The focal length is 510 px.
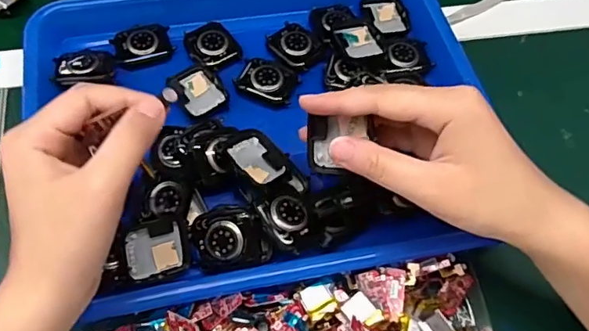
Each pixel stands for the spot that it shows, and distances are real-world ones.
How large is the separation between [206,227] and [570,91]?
32.7 cm

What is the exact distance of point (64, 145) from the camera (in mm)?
236

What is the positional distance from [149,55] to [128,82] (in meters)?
0.030

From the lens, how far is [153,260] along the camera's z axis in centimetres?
31.3

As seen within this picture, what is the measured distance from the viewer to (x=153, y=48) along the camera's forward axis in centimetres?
38.6

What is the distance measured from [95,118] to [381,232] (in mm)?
196

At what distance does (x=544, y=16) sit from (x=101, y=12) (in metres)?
0.434

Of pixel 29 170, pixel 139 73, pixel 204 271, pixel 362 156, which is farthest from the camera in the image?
pixel 139 73

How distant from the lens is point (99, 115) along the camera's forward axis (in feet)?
0.804

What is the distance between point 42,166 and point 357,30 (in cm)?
27.5

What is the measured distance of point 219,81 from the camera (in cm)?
38.0

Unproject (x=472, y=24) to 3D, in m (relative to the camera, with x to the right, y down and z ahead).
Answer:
(0.191, -0.153, 0.564)

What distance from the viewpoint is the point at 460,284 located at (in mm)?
344

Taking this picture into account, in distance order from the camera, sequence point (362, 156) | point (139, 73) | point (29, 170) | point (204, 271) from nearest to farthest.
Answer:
point (29, 170) < point (362, 156) < point (204, 271) < point (139, 73)

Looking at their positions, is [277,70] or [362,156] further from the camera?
[277,70]

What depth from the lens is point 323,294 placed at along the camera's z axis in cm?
31.7

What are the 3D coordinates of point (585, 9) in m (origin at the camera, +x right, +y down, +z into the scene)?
(0.282, -0.153, 0.521)

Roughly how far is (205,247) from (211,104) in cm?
11.3

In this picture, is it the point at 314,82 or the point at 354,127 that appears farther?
the point at 314,82

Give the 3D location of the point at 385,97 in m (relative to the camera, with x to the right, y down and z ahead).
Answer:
(0.047, -0.036, 0.271)

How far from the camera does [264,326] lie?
0.988 feet

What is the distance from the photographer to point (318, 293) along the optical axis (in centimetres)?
31.8
